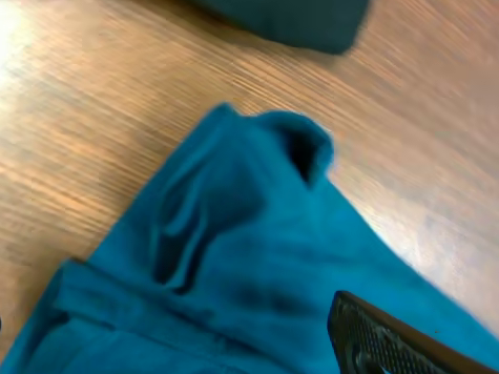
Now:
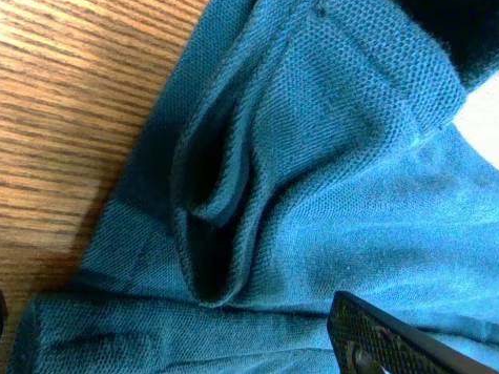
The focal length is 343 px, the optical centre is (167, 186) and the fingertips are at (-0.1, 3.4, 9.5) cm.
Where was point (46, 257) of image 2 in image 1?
[77, 242]
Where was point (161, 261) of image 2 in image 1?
[137, 260]
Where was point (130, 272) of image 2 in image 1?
[120, 262]
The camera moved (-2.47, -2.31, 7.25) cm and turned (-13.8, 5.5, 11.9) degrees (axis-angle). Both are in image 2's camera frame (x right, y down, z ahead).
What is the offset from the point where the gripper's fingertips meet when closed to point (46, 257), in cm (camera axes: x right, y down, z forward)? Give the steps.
In image 1: (77, 242)
Lens distortion: small
Corrected for the turn = (77, 242) rotated by (13.8, -5.5, -11.9) degrees = (48, 181)
Parallax in y = 181 - 257 = -76 px
Pixels from centre = 181 - 186 = -5 px
Depth = (focal length * move down - pixels from centre * move ahead) / parallax = (343 * (-2.31) - (-5) * 7.25) / (-76) = (-792.33 - (-36.25)) / (-76) = -756.08 / (-76) = 9.9 cm
Right of the camera = (x - centre x) * depth / focal length = (46 - 167) * 9.9 / 343 = -3.5 cm
Down from the camera = (y - centre y) * depth / focal length = (257 - 186) * 9.9 / 343 = 2.0 cm
From the fingertips = (right, down, depth) - fingertips = (-3.5, 2.0, 9.9) - (-0.1, 3.4, 9.5) = (-3.4, -1.4, 0.4) cm
Is that point where the fingertips would close? maybe
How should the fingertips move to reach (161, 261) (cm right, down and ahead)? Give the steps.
In image 1: (137, 260)
Lens distortion: small
Corrected for the turn = (137, 260) rotated by (13.8, -5.5, -11.9) degrees = (112, 185)
Parallax in y = 185 - 261 = -76 px
Pixels from centre = 185 - 186 = -1 px
Depth = (focal length * move down - pixels from centre * move ahead) / parallax = (343 * (-2.31) - (-1) * 7.25) / (-76) = (-792.33 - (-7.25)) / (-76) = -785.08 / (-76) = 10.3 cm
Right of the camera = (x - centre x) * depth / focal length = (161 - 167) * 10.3 / 343 = -0.2 cm
Down from the camera = (y - centre y) * depth / focal length = (261 - 186) * 10.3 / 343 = 2.3 cm
From the fingertips = (right, down, depth) - fingertips = (-0.2, 2.3, 10.3) - (-0.1, 3.4, 9.5) = (-0.1, -1.1, 0.8) cm
Is that point where the fingertips would close? maybe
